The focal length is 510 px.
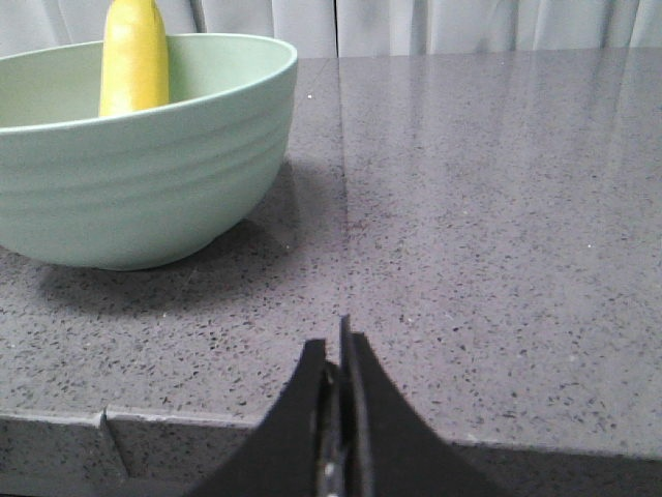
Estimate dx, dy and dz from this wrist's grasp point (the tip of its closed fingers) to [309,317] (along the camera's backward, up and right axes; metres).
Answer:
(-0.121, -0.006, -0.011)

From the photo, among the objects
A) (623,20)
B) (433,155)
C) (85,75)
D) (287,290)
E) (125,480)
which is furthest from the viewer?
(623,20)

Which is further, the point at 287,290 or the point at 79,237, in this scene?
the point at 287,290

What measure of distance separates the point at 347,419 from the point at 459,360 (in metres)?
0.126

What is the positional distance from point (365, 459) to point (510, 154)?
35.8 centimetres

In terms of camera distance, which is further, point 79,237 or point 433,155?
point 433,155

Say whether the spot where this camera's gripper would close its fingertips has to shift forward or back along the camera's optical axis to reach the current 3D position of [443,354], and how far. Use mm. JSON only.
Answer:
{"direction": "forward", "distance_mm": 95}

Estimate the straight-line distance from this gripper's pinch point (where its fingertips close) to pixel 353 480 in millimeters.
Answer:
30

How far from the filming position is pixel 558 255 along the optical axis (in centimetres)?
26.9

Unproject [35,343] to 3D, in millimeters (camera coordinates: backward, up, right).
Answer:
(-232, -48, -132)

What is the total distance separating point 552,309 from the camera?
0.232 metres

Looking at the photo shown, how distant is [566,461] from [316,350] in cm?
12.0

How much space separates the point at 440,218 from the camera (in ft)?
1.014

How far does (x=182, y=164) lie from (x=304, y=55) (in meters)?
0.577

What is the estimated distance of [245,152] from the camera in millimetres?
234

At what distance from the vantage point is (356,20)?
2.324 ft

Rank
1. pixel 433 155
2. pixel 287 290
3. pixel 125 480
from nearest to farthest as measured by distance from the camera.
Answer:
pixel 125 480 → pixel 287 290 → pixel 433 155

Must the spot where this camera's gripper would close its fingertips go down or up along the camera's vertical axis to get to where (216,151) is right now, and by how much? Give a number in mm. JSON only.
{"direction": "up", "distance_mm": 68}

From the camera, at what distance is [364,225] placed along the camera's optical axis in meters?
0.309

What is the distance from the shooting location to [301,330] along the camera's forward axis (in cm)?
23.0

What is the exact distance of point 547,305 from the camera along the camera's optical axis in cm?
23.4

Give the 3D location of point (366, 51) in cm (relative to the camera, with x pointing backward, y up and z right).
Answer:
(-72.9, 26.4, 5.5)

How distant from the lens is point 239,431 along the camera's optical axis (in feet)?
0.620

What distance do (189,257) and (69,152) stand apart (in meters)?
0.108

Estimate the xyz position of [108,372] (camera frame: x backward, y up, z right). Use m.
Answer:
(-0.214, -0.057, -0.092)

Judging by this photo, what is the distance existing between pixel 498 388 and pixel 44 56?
329mm

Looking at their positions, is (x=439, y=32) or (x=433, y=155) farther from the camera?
(x=439, y=32)
